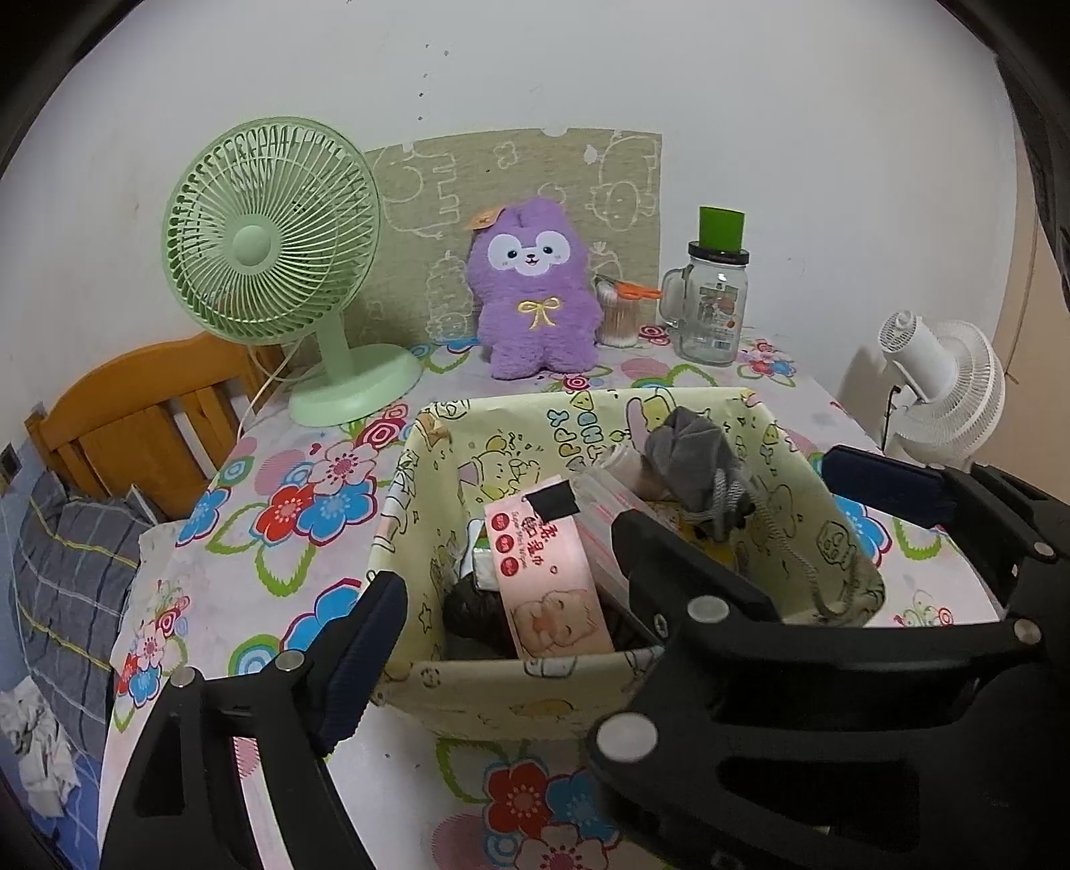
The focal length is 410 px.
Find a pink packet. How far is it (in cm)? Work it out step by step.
Location: (540, 560)
Edges: (499, 590), (587, 563)
Size in the image = sqrt((587 - 499)**2 + (590 - 563)**2) = 92 px
Real size ~ 3.9 cm
Depth = focal length * real size / size in the image = 410 * 3.9 / 92 = 17.4 cm
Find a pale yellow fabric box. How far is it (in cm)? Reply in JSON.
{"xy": [469, 454], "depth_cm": 23.5}
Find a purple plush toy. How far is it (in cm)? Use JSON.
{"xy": [540, 315], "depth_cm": 40.6}
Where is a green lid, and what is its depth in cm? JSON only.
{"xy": [719, 225], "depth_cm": 35.3}
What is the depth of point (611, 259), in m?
0.50
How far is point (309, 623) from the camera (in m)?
0.22
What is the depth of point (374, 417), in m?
0.40
